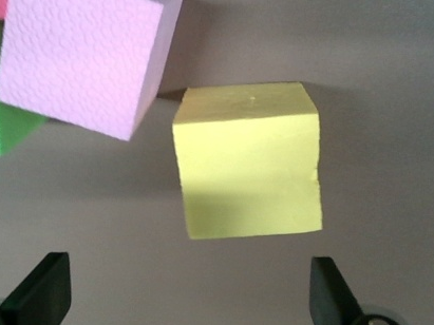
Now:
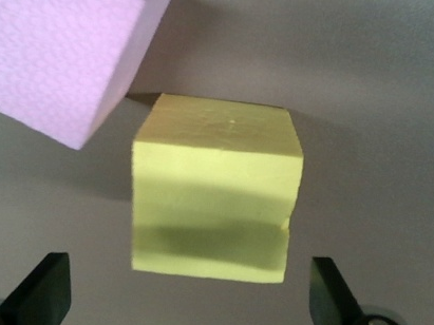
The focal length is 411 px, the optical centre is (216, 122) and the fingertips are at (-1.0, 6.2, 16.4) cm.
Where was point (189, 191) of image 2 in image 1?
[225, 160]
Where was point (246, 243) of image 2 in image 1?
[282, 199]
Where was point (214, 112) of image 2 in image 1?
[236, 94]
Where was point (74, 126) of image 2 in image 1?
[122, 120]
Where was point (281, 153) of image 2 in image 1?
[299, 113]
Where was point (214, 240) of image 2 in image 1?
[253, 200]
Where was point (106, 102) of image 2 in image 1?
[144, 97]
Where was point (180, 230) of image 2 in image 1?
[222, 196]
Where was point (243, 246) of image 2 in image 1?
[279, 202]
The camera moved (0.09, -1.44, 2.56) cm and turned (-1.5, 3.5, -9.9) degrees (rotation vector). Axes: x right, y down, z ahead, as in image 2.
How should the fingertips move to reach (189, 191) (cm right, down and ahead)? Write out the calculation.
Match in image 1: (225, 160)
Lens distortion: small
Corrected for the turn = (225, 160) rotated by (1.5, -3.5, 9.9) degrees = (194, 148)
Parallax in y = 148 - 191 = -43 px
Pixels from centre = 148 - 122 = 26 px
Depth = (focal length * move down - pixels from centre * move ahead) / parallax = (411 * (-1.44) - 26 * 2.56) / (-43) = (-591.84 - 66.56) / (-43) = -658.4 / (-43) = 15.3 cm
Right of the camera = (x - centre x) * depth / focal length = (189 - 216) * 15.3 / 411 = -1.0 cm
Down from the camera = (y - centre y) * depth / focal length = (191 - 122) * 15.3 / 411 = 2.6 cm
Offset = (right, down, depth) - fingertips = (-1.0, 2.6, 15.3) - (-1.0, 6.2, 16.4) = (0.0, -3.6, -1.1) cm
Between the fingers? no
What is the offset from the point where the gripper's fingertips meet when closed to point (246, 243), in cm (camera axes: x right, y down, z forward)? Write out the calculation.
Match in image 1: (282, 199)
Lens distortion: small
Corrected for the turn = (282, 199) rotated by (1.5, -3.5, 9.9) degrees = (243, 195)
Parallax in y = 195 - 243 = -48 px
Pixels from centre = 195 - 122 = 73 px
Depth = (focal length * move down - pixels from centre * move ahead) / parallax = (411 * (-1.44) - 73 * 2.56) / (-48) = (-591.84 - 186.88) / (-48) = -778.72 / (-48) = 16.2 cm
Right of the camera = (x - centre x) * depth / focal length = (246 - 216) * 16.2 / 411 = 1.2 cm
Down from the camera = (y - centre y) * depth / focal length = (243 - 122) * 16.2 / 411 = 4.8 cm
Offset = (right, down, depth) - fingertips = (1.2, 4.8, 16.2) - (-1.0, 6.2, 16.4) = (2.2, -1.4, -0.2) cm
Between the fingers? maybe
